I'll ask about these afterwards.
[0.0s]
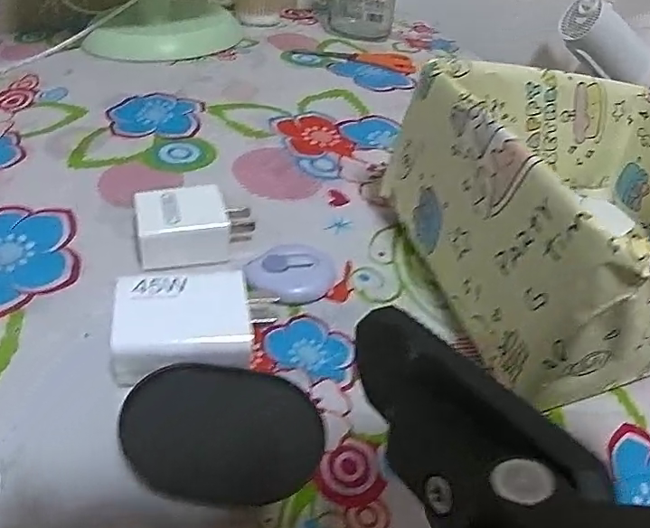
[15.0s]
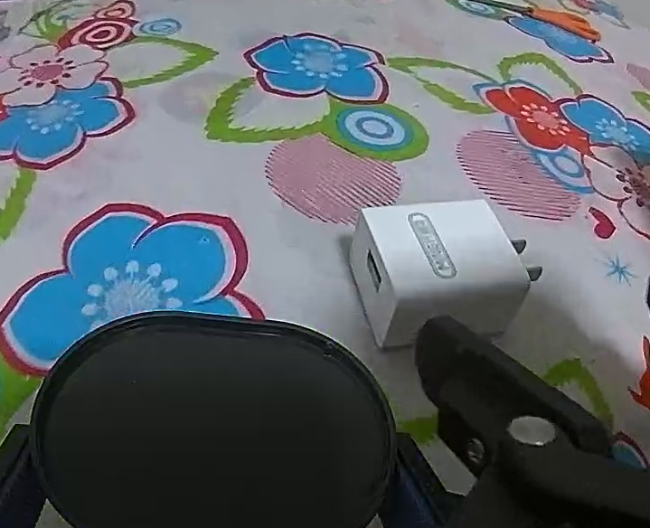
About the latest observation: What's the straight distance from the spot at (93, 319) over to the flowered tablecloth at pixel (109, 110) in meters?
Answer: Looks like 0.125 m.
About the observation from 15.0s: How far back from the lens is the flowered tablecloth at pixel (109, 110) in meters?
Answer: The camera is 0.241 m from the flowered tablecloth at pixel (109, 110).
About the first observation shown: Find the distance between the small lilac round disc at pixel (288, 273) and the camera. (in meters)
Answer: Approximately 0.269 m.
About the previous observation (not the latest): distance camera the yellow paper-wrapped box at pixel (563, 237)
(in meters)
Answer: About 0.190 m from the camera.
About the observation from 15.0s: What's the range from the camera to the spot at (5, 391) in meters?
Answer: I'd estimate 0.138 m.
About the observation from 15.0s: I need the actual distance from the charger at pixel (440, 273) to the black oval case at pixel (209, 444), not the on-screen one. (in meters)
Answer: Around 0.084 m, point to point.
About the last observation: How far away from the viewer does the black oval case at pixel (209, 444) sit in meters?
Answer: Roughly 0.103 m.
